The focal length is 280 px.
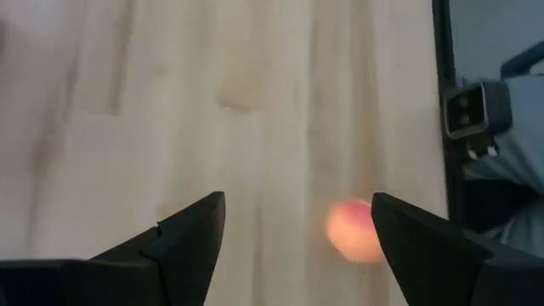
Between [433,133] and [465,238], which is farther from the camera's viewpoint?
[433,133]

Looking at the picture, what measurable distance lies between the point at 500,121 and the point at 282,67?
0.758ft

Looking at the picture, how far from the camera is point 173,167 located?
276mm

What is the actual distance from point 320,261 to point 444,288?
22.6 centimetres

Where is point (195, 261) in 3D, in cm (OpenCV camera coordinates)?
(-2.2, 2.9, 7.7)

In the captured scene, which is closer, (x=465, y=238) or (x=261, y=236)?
(x=465, y=238)

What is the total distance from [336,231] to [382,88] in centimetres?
17.9

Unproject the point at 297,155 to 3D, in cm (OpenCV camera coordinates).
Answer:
(2.5, 0.0, 29.4)

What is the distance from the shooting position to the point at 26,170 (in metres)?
0.256

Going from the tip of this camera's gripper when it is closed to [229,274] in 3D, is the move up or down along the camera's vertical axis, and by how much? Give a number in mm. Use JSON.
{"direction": "down", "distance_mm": 96}

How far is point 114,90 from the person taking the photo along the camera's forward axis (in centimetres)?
28.0

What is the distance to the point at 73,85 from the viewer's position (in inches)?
10.83

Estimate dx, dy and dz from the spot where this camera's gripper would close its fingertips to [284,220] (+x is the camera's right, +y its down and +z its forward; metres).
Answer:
(0.000, 0.047, 0.172)

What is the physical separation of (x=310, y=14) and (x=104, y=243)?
33.6 centimetres

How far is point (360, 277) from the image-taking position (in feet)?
0.931

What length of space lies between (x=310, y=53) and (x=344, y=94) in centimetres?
6.3

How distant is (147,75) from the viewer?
28.8 centimetres

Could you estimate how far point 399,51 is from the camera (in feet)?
1.115

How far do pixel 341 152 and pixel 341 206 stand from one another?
59 mm

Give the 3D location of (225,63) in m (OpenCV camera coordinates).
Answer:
(-0.054, -0.103, 0.305)

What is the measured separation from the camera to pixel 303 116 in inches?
11.93

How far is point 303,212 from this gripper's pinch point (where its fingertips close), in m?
0.182

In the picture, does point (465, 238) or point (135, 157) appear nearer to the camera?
point (465, 238)

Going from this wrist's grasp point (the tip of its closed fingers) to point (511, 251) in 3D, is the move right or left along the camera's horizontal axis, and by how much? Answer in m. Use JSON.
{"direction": "right", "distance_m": 0.044}

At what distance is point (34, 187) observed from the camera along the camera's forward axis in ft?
0.835
